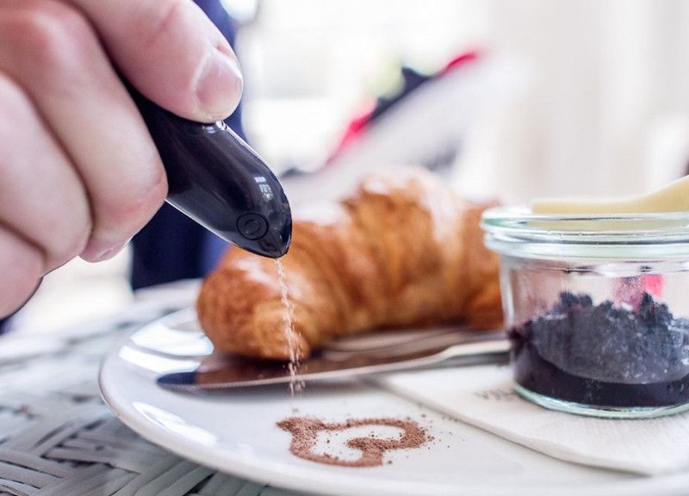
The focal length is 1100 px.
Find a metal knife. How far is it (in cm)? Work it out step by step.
Location: (336, 366)
Endpoints: (158, 381), (509, 348)
Apparent size = sqrt((509 - 158)^2 + (381 - 348)^2) = 353 px
Actual size: about 12.9 cm
Depth = focal length * actual size / apparent size = 1100 * 12.9 / 353 = 40.2 cm
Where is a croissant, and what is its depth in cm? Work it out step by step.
Location: (359, 272)
Endpoints: (199, 316), (481, 238)
Apparent size = sqrt((481 - 199)^2 + (316 - 238)^2) = 293 px
Actual size: about 13.2 cm
Depth = focal length * actual size / apparent size = 1100 * 13.2 / 293 = 49.6 cm
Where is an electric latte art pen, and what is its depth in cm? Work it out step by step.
Location: (220, 182)
Endpoints: (127, 85), (286, 252)
Apparent size = sqrt((286 - 127)^2 + (252 - 85)^2) = 231 px
Actual size: about 6.7 cm
Depth = focal length * actual size / apparent size = 1100 * 6.7 / 231 = 31.9 cm
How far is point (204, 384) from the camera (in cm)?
37.6
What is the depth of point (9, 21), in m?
0.282
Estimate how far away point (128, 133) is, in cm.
29.2
